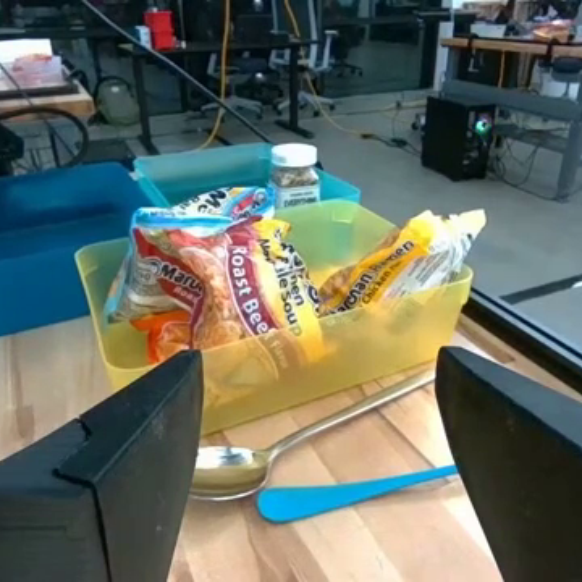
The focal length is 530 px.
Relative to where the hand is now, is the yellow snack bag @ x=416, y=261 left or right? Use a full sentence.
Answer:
In the photo, the yellow snack bag @ x=416, y=261 is found to the right of the gripper.
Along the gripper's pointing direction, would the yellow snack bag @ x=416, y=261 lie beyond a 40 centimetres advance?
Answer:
No.
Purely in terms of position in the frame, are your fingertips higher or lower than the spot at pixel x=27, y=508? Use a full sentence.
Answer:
In the frame, the fingertips appear higher than the spot at pixel x=27, y=508.
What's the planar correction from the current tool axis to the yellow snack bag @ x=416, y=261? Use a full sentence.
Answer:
The alignment correction needed for the yellow snack bag @ x=416, y=261 in the end effector's frame is 7.3 centimetres to the right and 4.4 centimetres down.
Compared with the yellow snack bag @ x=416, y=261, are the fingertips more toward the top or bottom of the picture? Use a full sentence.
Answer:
The fingertips are closer to the bottom edge than the yellow snack bag @ x=416, y=261.
